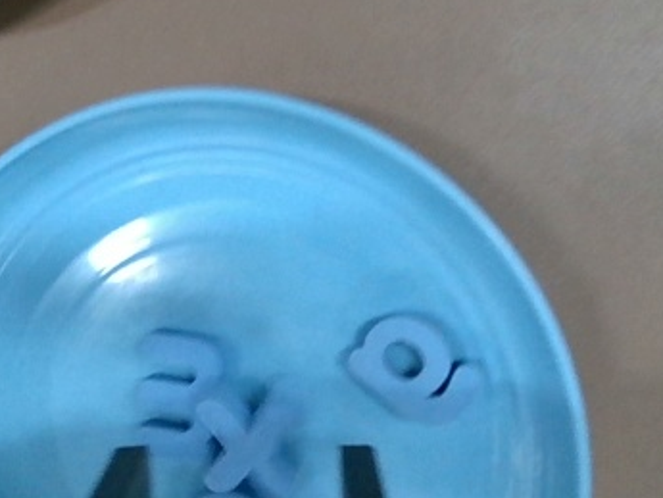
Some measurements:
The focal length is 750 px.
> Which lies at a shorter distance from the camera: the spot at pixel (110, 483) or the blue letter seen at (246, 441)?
Comparing the spot at pixel (110, 483) with the blue letter seen at (246, 441), the nearer to the camera is the spot at pixel (110, 483).
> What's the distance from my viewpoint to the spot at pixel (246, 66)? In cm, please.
The spot at pixel (246, 66) is at a depth of 21.4 cm.
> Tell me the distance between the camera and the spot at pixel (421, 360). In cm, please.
The distance between the camera and the spot at pixel (421, 360) comes out to 20.7 cm.
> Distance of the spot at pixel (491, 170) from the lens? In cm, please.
The distance from the camera to the spot at pixel (491, 170) is 20.9 cm.
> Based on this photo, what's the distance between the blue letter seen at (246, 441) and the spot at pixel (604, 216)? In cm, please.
As the crow flies, the blue letter seen at (246, 441) to the spot at pixel (604, 216) is 11.6 cm.
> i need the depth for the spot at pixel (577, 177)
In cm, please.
In camera coordinates, the spot at pixel (577, 177) has a depth of 20.7 cm.
